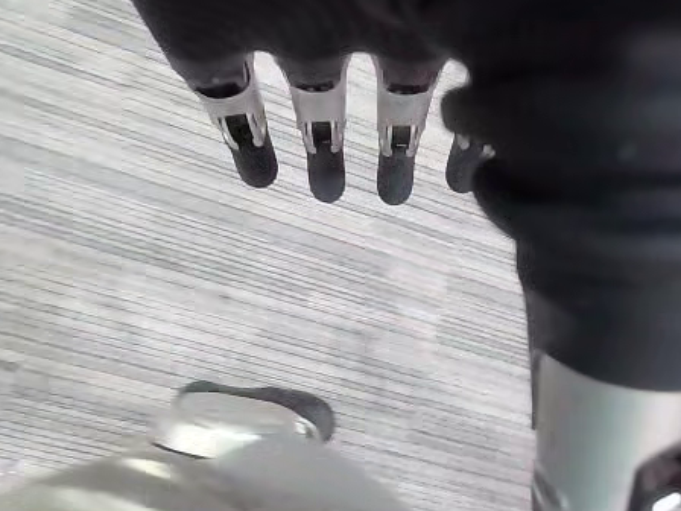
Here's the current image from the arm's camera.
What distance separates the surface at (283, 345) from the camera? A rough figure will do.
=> 22in.
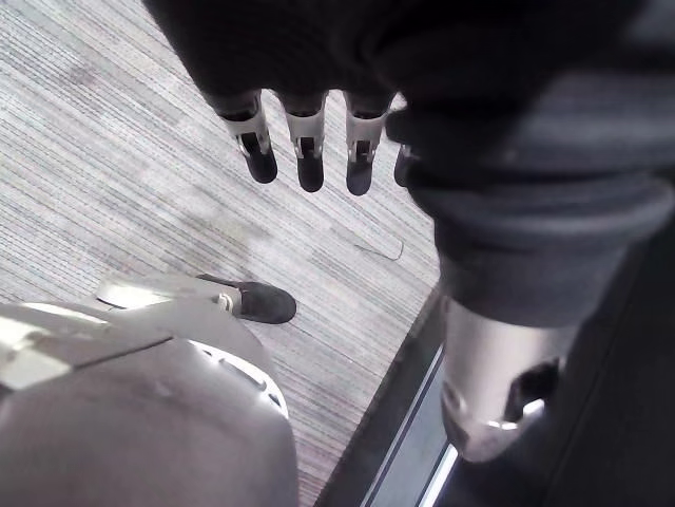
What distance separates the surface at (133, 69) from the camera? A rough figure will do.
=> 21in.
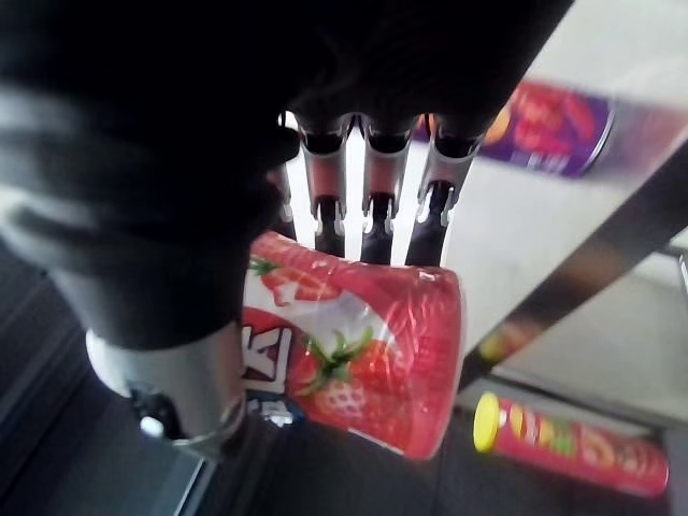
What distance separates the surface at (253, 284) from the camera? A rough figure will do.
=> 4in.
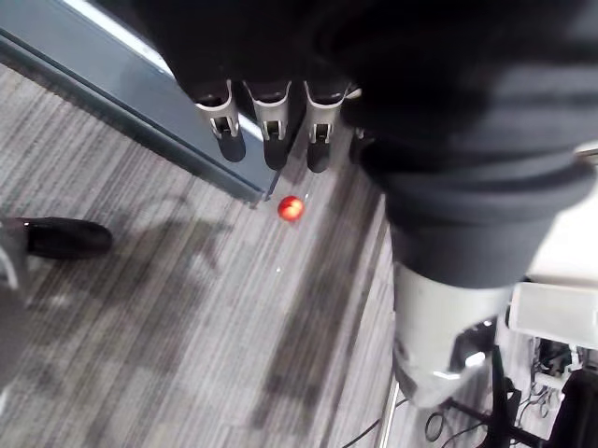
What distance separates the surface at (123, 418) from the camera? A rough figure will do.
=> 20in.
